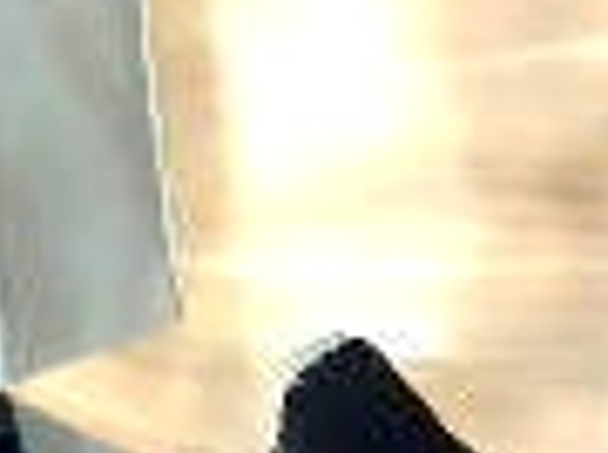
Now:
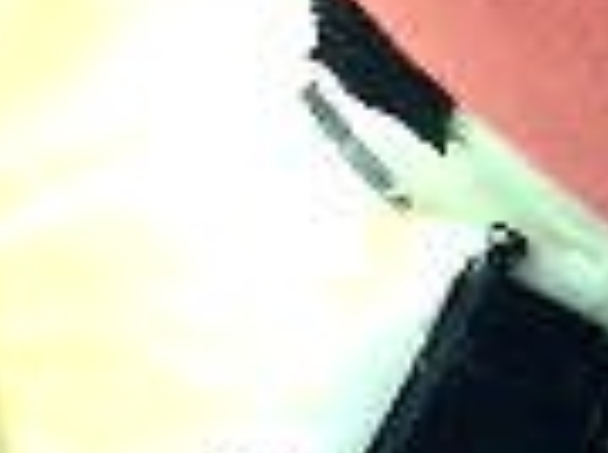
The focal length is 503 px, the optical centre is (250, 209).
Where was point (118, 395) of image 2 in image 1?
out of view
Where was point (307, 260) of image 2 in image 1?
out of view
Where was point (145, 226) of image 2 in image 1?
out of view
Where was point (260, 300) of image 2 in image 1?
out of view
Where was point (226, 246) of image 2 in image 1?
out of view
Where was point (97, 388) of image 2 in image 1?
out of view
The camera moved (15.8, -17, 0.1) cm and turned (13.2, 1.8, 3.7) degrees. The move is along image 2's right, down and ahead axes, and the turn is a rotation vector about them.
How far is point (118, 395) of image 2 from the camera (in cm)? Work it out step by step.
Match in image 1: out of view, so can't triangulate
Depth ≈ 27.9 cm
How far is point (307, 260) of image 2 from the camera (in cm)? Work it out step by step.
Match in image 1: out of view, so can't triangulate
Depth ≈ 20.9 cm
